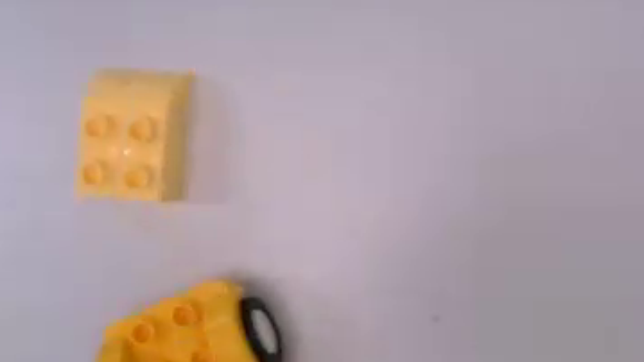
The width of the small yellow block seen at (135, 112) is 0.035 m.
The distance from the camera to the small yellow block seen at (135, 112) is 0.241 m.
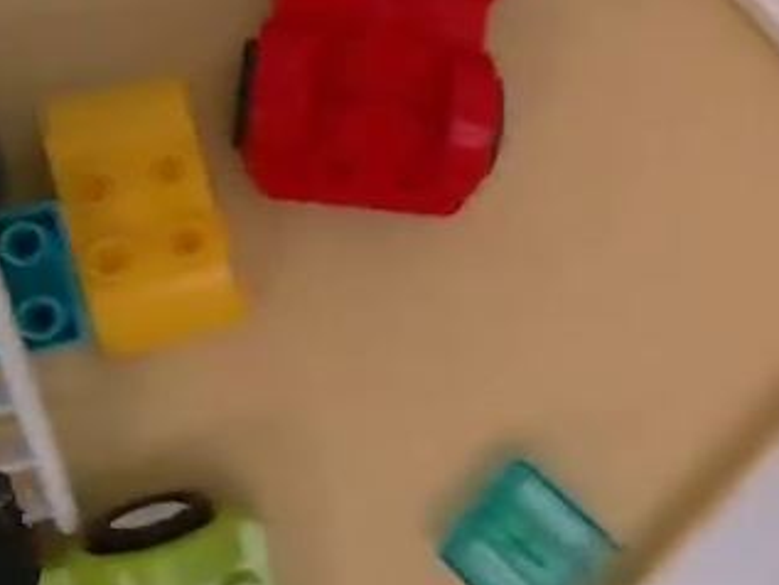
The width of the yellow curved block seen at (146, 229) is 0.031 m.
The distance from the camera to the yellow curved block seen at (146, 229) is 0.213 m.
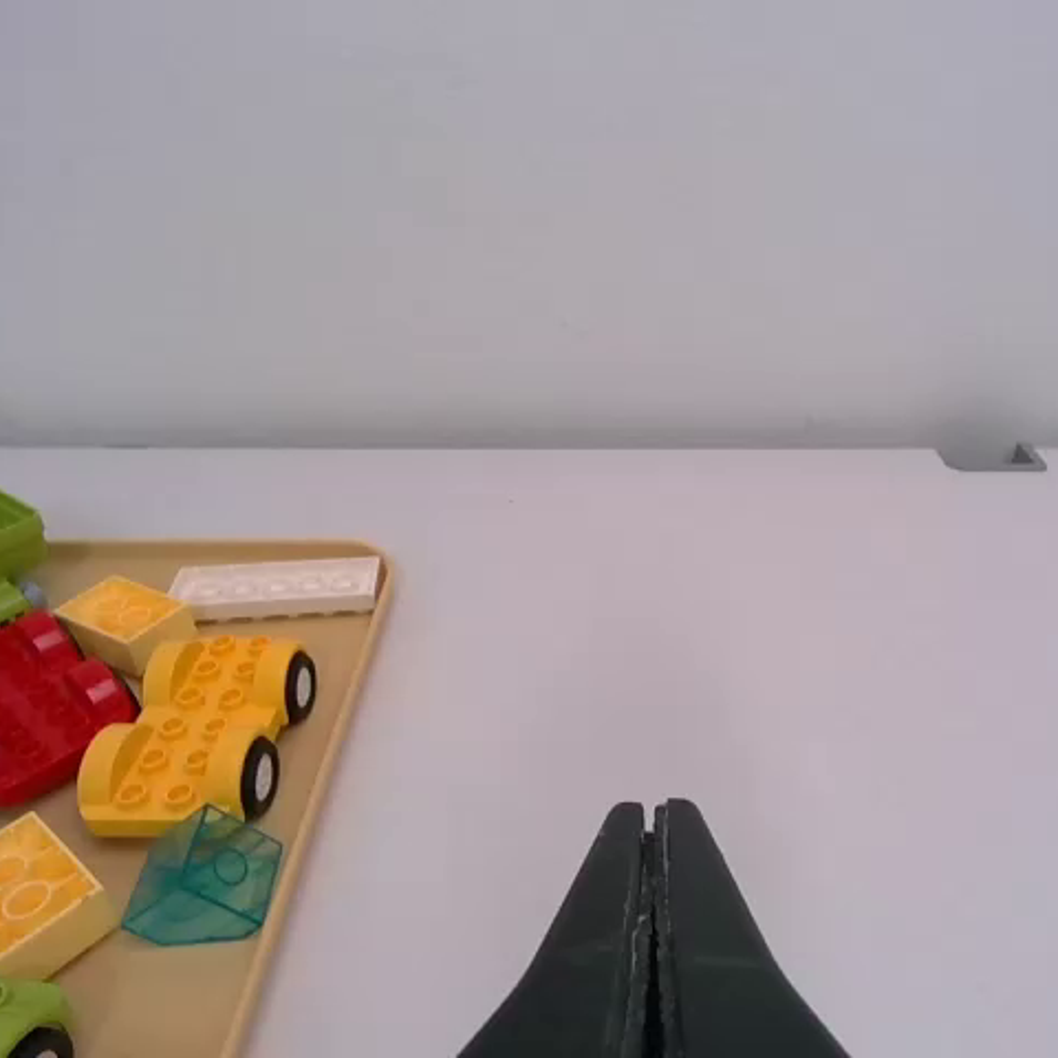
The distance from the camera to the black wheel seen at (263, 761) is 0.314 m.
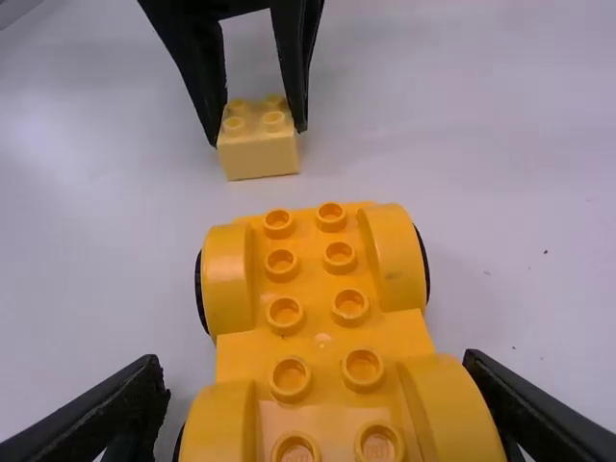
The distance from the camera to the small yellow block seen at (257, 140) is 0.153 m.
